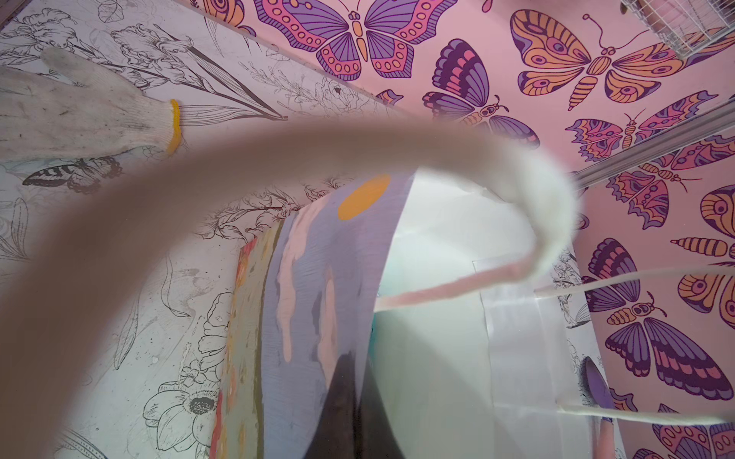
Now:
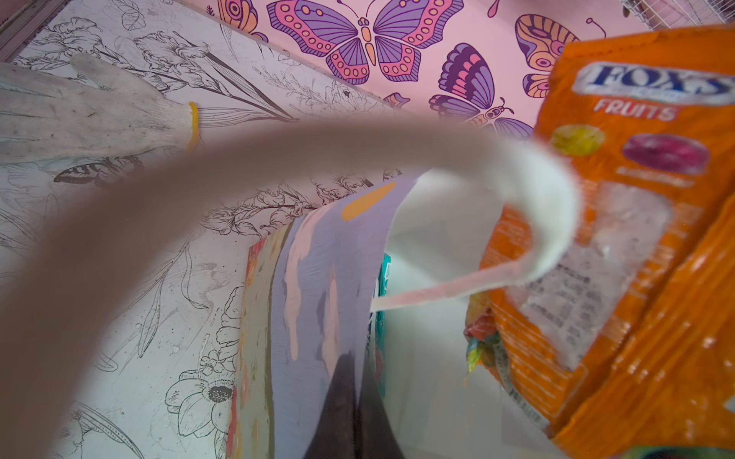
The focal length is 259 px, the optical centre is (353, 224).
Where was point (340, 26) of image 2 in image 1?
[330, 20]
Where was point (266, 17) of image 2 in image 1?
[253, 10]
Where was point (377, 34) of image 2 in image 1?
[368, 29]
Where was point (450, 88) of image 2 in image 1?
[444, 85]
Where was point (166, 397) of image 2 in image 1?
[144, 411]
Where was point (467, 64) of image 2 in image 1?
[462, 61]
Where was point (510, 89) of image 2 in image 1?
[504, 86]
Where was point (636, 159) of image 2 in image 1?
moved
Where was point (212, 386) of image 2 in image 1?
[193, 398]
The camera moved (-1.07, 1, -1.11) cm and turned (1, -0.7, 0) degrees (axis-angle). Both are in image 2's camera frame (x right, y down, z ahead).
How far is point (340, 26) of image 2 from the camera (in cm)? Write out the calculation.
In image 1: (330, 20)
Lens distortion: small, but non-square pixels can throw off triangulation
Estimated depth: about 47.5 cm
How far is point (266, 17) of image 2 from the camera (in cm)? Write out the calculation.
In image 1: (253, 10)
Lens distortion: small, but non-square pixels can throw off triangulation
Estimated depth: about 47.5 cm
